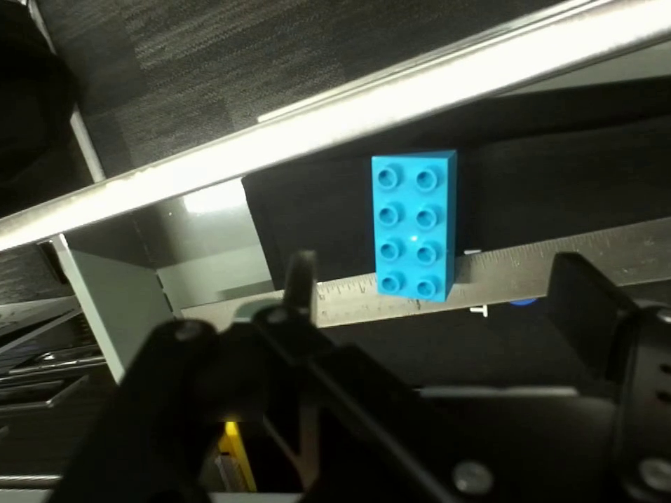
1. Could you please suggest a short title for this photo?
Gripper Above an Open Drawer
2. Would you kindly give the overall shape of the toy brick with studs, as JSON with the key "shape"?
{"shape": "rectangular"}
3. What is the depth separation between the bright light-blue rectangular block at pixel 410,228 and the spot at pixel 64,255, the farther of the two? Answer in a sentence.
Seen from the camera, the spot at pixel 64,255 lies further off than the bright light-blue rectangular block at pixel 410,228 by about 8.6 cm.
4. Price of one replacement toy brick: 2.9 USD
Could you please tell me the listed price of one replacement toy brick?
The listed price of one replacement toy brick is 2.9 USD.
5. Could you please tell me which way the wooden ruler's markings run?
The ruler looks like grey metal rather than wood, and its markings run along its length.
